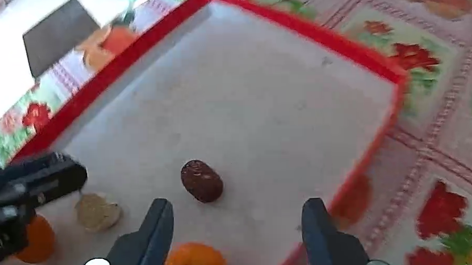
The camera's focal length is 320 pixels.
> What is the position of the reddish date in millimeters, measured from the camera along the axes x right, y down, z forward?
[-20, 32, 188]
